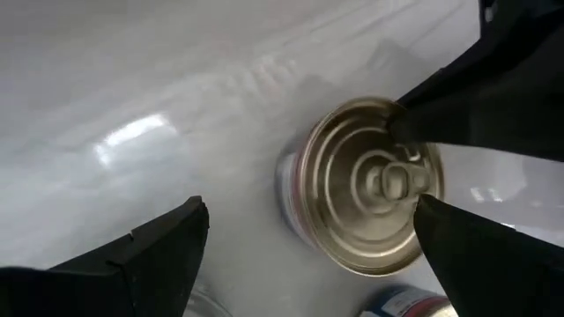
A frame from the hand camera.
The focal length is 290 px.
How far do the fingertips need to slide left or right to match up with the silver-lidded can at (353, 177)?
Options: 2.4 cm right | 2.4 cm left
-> 2.4 cm right
